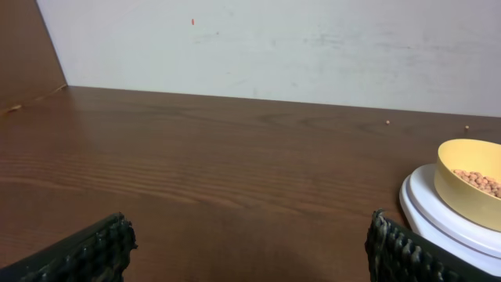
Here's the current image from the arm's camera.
Operator: To get my fingers lined up with the white scale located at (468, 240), which way and how far do I move sideways?
(A) 21.8 centimetres left
(B) 21.8 centimetres right
Robot: (B) 21.8 centimetres right
Operator: Which way to the bowl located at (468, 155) from the tool tip, left or right?
(A) left
(B) right
Robot: (B) right
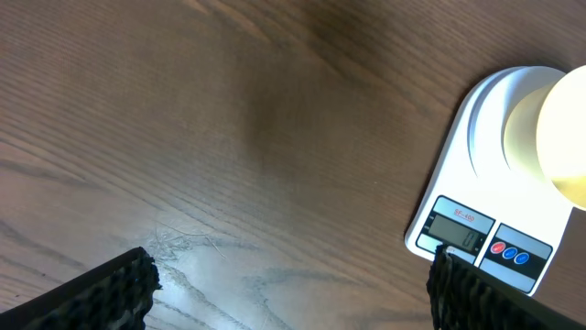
Operator: To get my fingers lined up with the scale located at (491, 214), which way and how far do I move sideways?
(A) 19.2 centimetres left
(B) 19.2 centimetres right
Robot: (B) 19.2 centimetres right
